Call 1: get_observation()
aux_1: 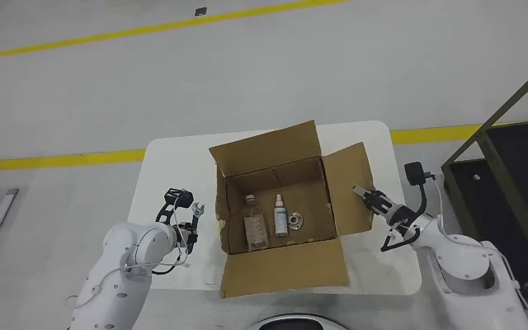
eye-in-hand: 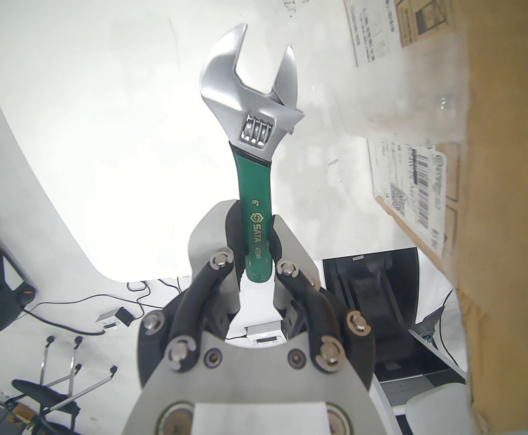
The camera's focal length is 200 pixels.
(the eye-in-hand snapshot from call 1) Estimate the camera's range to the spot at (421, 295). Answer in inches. 26.0 in
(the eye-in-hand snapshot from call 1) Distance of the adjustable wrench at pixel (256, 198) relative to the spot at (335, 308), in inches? 2.7 in
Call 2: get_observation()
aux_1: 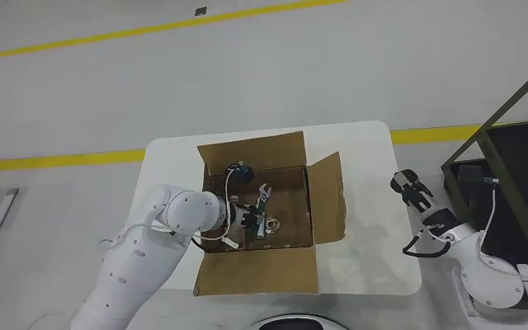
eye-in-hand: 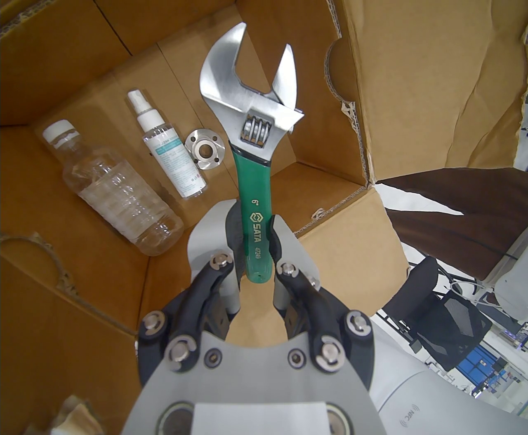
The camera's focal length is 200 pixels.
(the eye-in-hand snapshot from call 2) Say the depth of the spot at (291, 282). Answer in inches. 3.4 in
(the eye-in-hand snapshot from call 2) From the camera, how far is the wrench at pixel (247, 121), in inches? 4.1 in
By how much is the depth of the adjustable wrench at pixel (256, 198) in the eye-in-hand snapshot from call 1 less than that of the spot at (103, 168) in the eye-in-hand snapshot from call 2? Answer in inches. 3.7 in
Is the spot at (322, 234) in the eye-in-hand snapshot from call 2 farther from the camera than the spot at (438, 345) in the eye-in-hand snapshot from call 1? No
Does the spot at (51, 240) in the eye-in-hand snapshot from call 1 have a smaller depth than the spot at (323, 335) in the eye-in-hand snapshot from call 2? No
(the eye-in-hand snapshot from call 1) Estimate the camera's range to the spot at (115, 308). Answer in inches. 53.4 in
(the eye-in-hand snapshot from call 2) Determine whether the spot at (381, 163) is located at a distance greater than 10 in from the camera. No
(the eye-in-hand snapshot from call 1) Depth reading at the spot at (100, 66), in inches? 8.2 in
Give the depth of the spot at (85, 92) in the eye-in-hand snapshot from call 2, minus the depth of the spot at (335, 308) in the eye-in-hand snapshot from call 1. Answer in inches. 5.1 in
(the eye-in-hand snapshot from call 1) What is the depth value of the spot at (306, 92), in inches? 8.3 in
